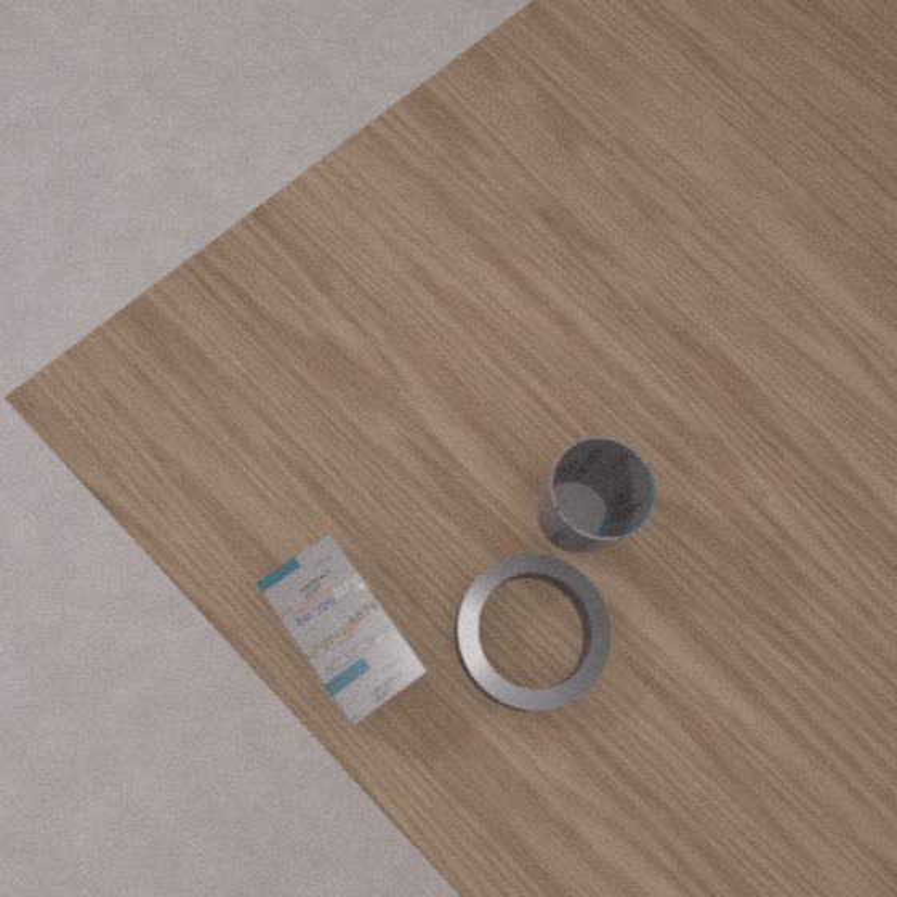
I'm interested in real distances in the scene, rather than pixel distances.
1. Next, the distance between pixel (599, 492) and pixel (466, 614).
0.13 m.
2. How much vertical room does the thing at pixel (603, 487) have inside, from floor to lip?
0.08 m.
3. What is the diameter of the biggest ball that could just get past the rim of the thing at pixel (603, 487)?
0.06 m.
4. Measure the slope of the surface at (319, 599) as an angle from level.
0 deg.
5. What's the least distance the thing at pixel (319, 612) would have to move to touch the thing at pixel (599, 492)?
0.12 m.
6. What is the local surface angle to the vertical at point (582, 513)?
90 deg.
